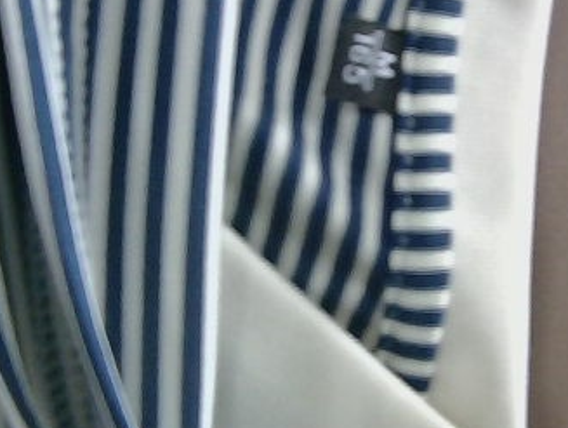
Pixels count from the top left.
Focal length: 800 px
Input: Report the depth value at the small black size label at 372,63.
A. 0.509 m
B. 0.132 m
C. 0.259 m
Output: B.
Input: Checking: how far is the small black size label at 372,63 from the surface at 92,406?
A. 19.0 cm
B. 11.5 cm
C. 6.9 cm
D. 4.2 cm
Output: C.
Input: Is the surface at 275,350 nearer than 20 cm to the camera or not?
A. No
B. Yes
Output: B.
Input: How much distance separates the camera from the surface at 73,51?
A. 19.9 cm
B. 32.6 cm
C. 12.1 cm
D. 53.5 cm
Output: C.
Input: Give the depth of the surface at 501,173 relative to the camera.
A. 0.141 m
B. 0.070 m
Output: A.
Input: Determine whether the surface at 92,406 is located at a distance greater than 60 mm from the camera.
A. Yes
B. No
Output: A.
